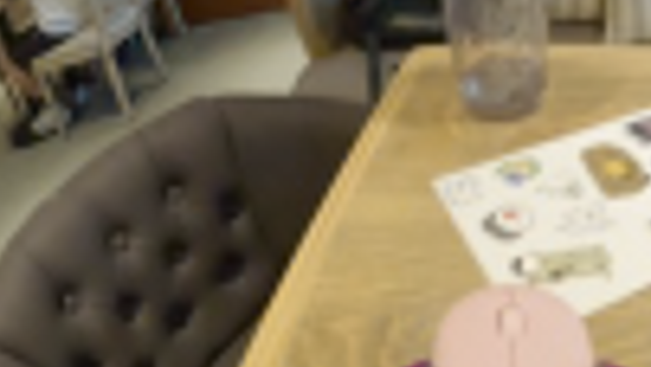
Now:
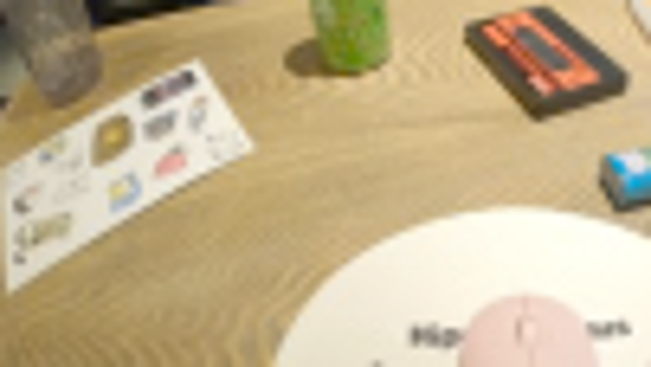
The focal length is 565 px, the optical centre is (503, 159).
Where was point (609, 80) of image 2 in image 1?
out of view
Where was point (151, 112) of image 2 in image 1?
out of view
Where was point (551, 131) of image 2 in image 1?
out of view
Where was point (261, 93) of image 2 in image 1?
out of view
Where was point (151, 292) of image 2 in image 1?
out of view
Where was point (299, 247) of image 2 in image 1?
out of view
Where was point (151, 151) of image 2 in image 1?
out of view
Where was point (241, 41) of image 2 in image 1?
out of view
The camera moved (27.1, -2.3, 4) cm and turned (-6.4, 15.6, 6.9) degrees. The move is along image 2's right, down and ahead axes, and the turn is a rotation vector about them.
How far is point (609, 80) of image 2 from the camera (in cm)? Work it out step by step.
Match in image 1: out of view, so can't triangulate
Estimated depth ≈ 39.6 cm
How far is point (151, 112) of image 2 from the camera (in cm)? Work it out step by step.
Match in image 1: out of view, so can't triangulate
Estimated depth ≈ 38.2 cm
